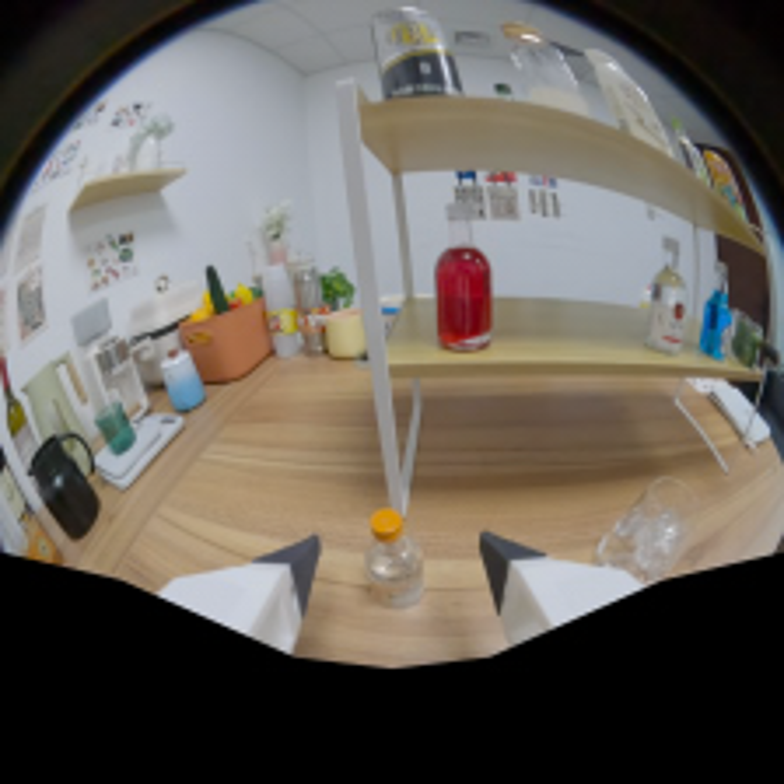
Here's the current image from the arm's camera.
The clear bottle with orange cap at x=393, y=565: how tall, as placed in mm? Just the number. 99
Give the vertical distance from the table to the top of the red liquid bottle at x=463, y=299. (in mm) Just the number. 245
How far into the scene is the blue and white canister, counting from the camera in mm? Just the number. 487
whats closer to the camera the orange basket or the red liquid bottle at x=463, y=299 red liquid bottle
